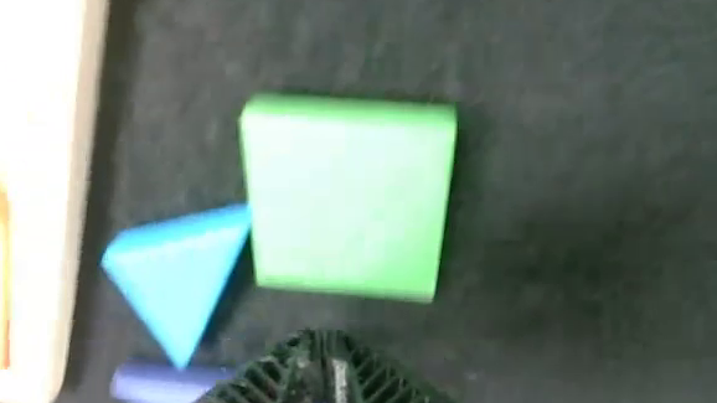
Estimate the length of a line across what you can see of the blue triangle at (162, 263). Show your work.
Physical span ≈ 2.5 cm
Opposite edges: (113, 240), (221, 291)
Apparent span = √((221 − 113)² + (291 − 240)²) = 119 px
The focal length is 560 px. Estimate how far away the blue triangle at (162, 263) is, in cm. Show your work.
Distance from the camera = focal length × physical span ÷ apparent span = 560 × 2.5 ÷ 119 = 11.8 cm
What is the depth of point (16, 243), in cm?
12.3
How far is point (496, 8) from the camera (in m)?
0.091
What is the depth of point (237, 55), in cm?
9.9
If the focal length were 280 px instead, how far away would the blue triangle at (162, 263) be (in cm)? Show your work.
Distance from the camera = focal length × physical span ÷ apparent span = 280 × 2.5 ÷ 119 = 5.9 cm
